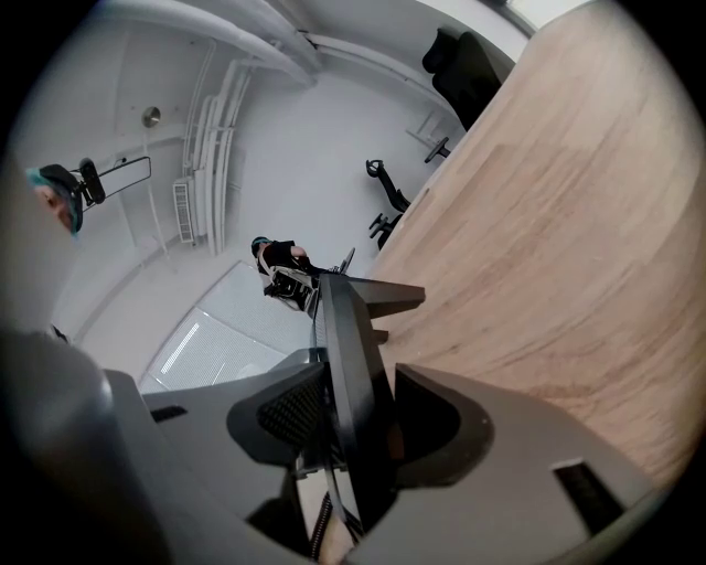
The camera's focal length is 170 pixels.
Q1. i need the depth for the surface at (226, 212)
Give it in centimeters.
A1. about 229.6cm

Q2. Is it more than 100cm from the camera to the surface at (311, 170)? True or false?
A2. true

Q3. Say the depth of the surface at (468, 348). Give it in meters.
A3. about 0.112m

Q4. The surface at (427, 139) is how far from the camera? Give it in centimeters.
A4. about 134.0cm

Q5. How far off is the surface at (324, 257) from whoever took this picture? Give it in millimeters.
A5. about 2491mm

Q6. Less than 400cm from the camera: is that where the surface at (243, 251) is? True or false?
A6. true

